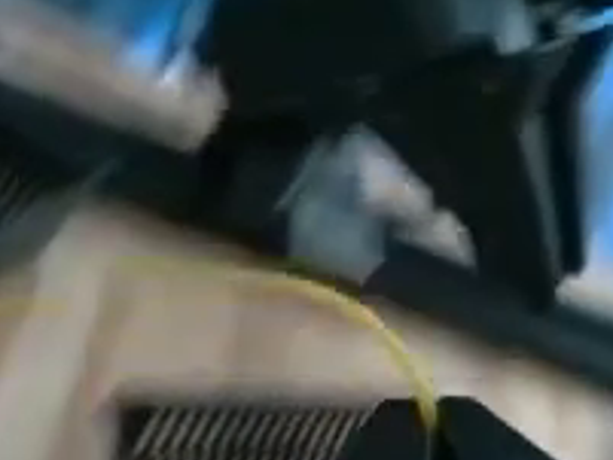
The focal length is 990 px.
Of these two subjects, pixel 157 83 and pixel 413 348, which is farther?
pixel 157 83

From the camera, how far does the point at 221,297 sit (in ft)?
1.694

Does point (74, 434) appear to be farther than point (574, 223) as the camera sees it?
Yes

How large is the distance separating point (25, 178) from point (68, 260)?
44mm

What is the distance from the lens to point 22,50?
635 millimetres

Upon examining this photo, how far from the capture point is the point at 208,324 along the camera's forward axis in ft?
1.616

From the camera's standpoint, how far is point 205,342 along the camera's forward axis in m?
0.482

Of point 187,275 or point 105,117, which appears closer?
point 187,275

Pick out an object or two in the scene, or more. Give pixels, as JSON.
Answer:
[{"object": "thin yellow rubber band", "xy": [312, 290]}]

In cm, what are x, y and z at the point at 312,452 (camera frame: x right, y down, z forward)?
(0.3, 9.2, 40.5)

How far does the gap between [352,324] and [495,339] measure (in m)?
0.097

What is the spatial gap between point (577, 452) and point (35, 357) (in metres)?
0.302

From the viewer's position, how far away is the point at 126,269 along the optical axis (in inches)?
19.69

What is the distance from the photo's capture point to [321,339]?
0.525 meters

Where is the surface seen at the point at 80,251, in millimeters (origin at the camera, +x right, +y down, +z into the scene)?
(-110, 11, 495)

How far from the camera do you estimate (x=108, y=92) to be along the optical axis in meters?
0.639

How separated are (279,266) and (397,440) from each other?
465 mm

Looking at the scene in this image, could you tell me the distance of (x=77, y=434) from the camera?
15.74 inches
